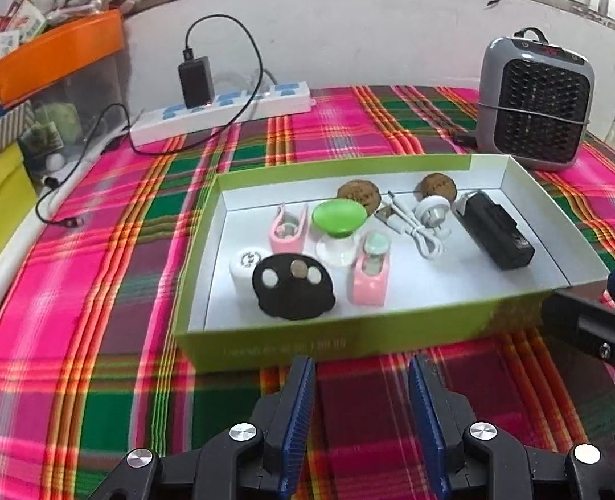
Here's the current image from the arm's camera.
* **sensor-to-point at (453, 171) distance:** 26.0 cm
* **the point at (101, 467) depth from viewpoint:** 13.5 cm
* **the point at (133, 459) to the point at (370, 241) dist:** 16.7 cm
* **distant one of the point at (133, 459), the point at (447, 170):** The point at (447, 170)
